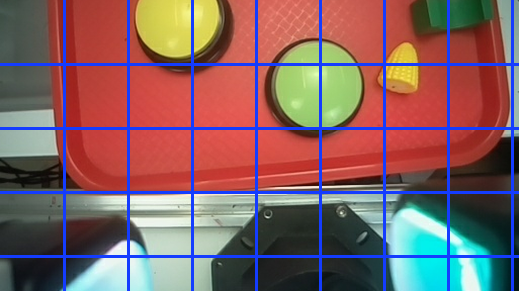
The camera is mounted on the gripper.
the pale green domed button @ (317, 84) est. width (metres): 0.081
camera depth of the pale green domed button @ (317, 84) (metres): 0.273
